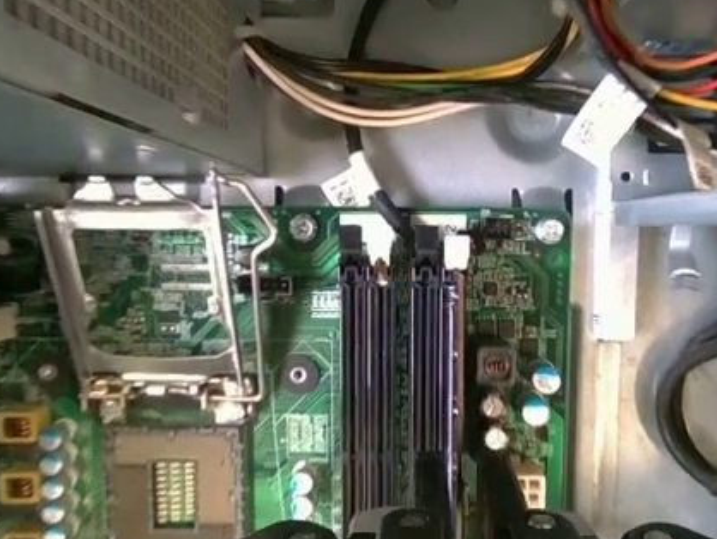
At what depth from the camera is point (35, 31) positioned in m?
0.082

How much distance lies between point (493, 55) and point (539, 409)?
10.6 cm

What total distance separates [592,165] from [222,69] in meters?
0.111

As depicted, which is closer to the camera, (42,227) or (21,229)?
(42,227)

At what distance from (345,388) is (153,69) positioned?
0.108m

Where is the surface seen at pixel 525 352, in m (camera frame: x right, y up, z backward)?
(0.050, -0.025, -0.197)

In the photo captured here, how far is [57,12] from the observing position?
88 millimetres

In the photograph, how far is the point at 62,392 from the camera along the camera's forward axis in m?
0.208

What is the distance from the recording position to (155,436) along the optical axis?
205 mm

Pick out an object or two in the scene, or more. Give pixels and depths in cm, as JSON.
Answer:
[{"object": "green motherboard", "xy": [126, 383], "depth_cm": 20.0}]

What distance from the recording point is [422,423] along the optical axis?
0.629ft

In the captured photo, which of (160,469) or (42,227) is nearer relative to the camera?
(42,227)

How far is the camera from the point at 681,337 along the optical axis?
0.208 m

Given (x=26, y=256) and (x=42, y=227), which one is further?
(x=26, y=256)

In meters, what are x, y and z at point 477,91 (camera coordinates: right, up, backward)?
(0.034, 0.051, -0.193)

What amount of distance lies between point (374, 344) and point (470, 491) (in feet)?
0.169

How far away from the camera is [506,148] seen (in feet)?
0.673

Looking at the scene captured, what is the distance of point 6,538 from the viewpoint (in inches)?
8.06
